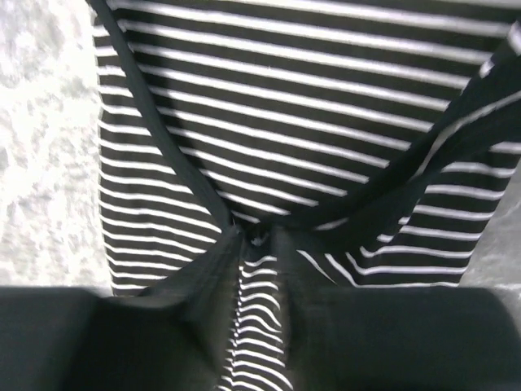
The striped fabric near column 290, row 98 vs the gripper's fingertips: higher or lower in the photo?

higher

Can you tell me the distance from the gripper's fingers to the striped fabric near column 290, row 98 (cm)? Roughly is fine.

6

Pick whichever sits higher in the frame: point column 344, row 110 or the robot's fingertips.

point column 344, row 110

